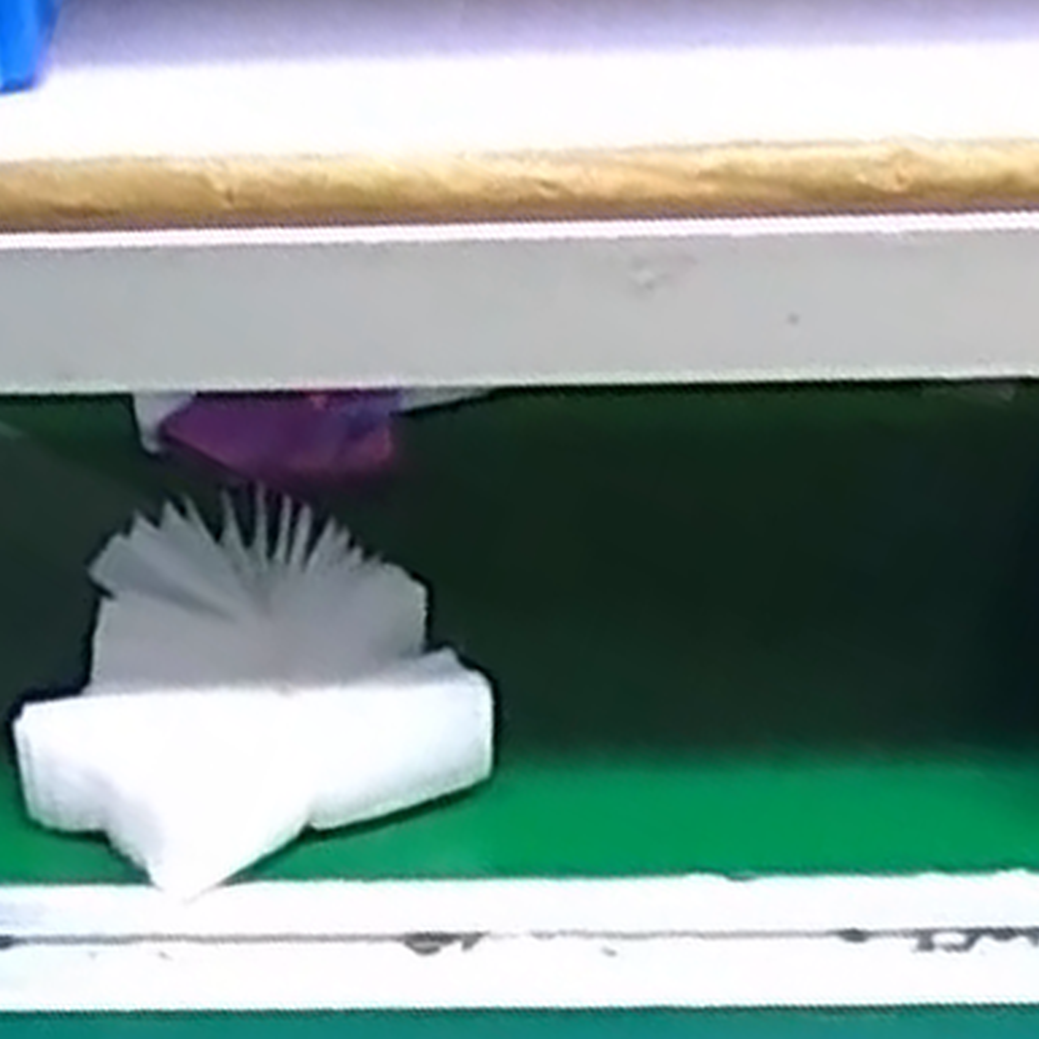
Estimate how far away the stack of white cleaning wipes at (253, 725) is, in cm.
58.5
